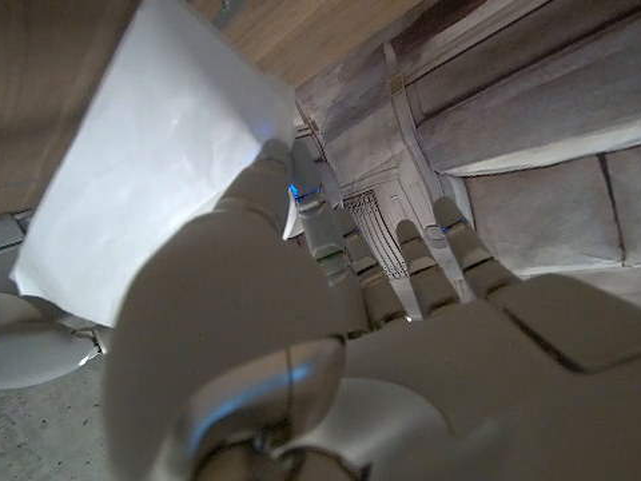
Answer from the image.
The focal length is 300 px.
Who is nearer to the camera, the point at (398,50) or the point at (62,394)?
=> point at (398,50)
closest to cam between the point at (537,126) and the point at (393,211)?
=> point at (537,126)
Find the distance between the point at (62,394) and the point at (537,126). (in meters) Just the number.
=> 0.913
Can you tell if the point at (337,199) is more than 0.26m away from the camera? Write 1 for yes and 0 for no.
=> 1
